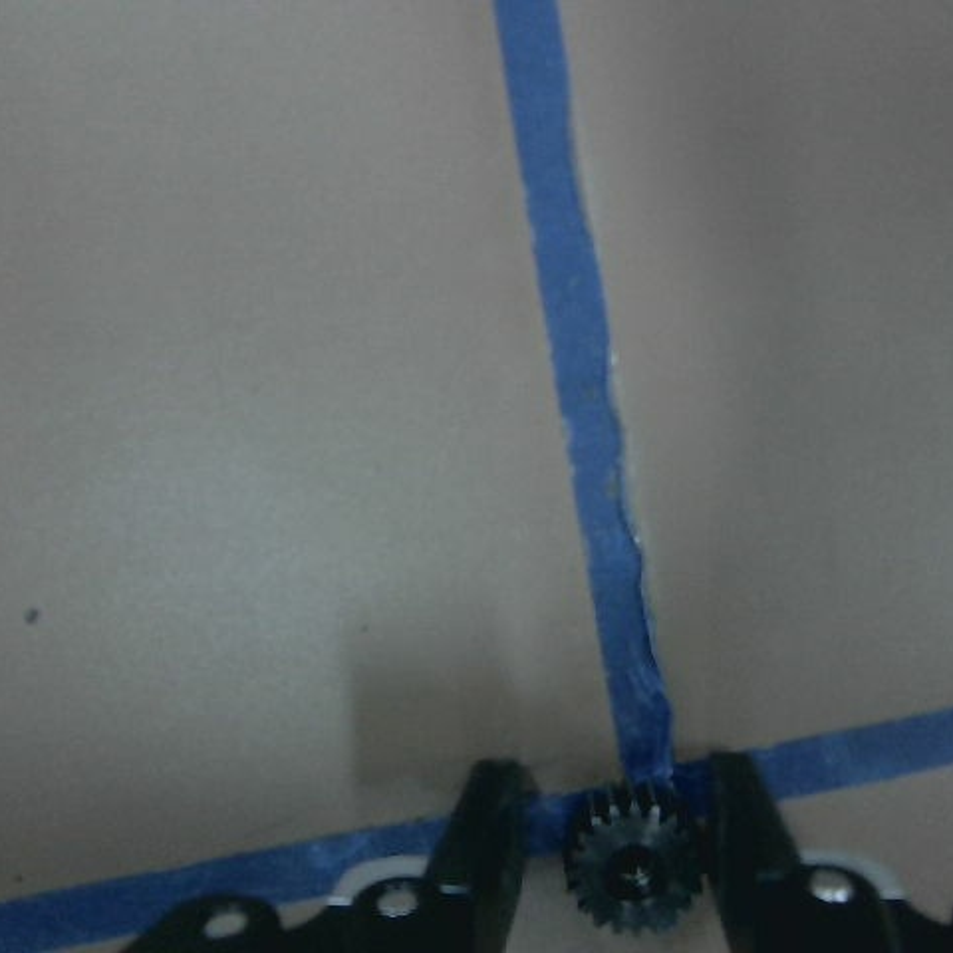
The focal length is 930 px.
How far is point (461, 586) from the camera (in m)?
0.151
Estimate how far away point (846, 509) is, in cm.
15.3
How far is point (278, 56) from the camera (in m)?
0.139
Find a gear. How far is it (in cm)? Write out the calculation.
Pixel: (634, 872)
Endpoints: (564, 858), (697, 858)
Size in pixels = 697 - 564 = 133 px
Actual size ~ 2.1 cm
Depth = focal length * actual size / size in pixels = 930 * 2.1 / 133 = 14.7 cm
